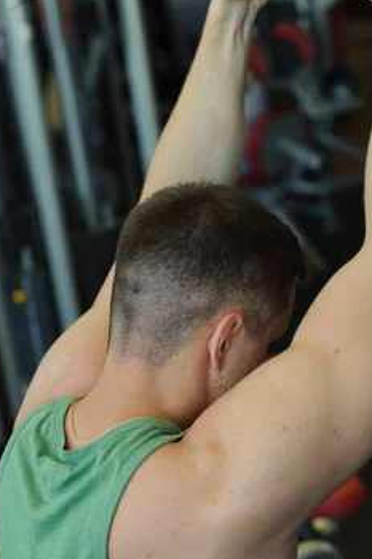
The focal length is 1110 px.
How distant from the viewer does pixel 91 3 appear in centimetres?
748

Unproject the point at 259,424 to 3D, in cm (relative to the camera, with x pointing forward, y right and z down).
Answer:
(94, 6, 12)

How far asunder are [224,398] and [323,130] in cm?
582

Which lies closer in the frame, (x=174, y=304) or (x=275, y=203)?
(x=174, y=304)

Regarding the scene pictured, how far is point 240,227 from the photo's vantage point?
42.4 inches

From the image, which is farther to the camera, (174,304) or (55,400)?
(55,400)

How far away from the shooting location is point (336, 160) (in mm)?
7810

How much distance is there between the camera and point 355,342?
3.12ft

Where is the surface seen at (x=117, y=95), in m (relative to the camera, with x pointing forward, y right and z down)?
(5.33, -0.33, -0.88)

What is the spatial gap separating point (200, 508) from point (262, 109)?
182 inches

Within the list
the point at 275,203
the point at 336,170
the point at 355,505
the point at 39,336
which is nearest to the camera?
the point at 355,505

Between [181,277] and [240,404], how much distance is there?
6.0 inches

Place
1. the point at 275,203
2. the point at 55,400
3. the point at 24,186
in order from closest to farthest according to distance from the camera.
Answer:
the point at 55,400, the point at 24,186, the point at 275,203

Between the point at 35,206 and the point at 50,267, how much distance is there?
467 millimetres

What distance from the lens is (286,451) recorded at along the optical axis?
0.93 metres

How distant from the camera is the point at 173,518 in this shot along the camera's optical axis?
972 mm

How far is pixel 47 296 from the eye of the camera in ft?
12.7

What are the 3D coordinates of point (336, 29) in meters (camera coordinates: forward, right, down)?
(10.61, 1.43, -2.37)

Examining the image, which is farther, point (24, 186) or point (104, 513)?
point (24, 186)

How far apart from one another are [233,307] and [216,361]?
56mm

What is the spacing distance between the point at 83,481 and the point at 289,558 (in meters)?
0.21

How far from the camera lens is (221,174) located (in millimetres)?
1397

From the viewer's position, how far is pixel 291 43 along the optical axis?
24.1ft
